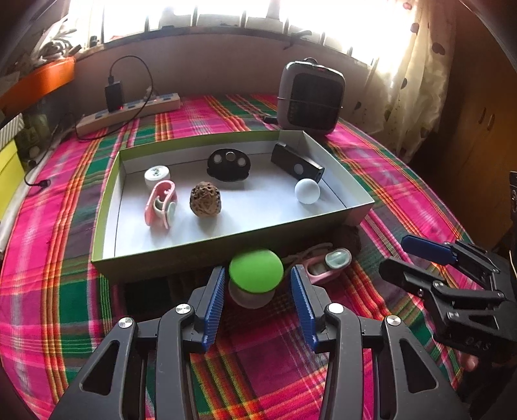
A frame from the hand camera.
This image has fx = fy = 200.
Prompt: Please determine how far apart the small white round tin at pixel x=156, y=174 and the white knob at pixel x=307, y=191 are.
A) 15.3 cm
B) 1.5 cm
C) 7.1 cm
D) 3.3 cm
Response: A

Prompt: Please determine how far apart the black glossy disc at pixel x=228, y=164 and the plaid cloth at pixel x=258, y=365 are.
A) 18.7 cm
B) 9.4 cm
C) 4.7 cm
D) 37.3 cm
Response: A

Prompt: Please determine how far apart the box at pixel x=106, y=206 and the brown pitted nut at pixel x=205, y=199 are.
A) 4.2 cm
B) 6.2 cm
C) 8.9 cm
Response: C

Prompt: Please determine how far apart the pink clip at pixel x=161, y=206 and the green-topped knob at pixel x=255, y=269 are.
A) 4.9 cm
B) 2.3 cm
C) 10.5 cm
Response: C

